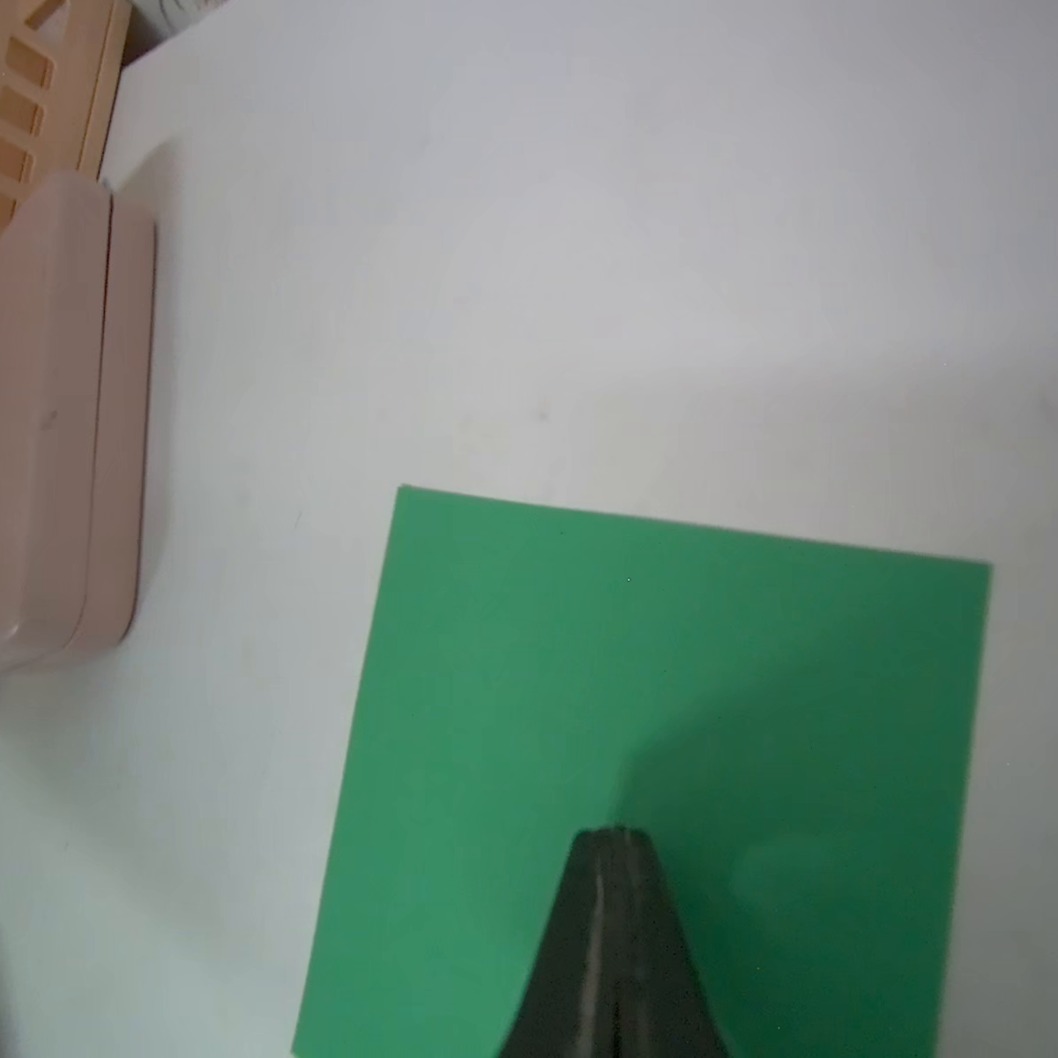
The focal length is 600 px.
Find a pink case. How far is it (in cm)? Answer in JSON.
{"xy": [44, 553], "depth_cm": 17.6}
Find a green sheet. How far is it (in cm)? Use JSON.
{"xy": [720, 689], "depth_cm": 9.5}
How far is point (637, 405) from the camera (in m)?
0.11
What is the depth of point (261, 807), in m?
0.14
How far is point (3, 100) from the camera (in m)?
0.24
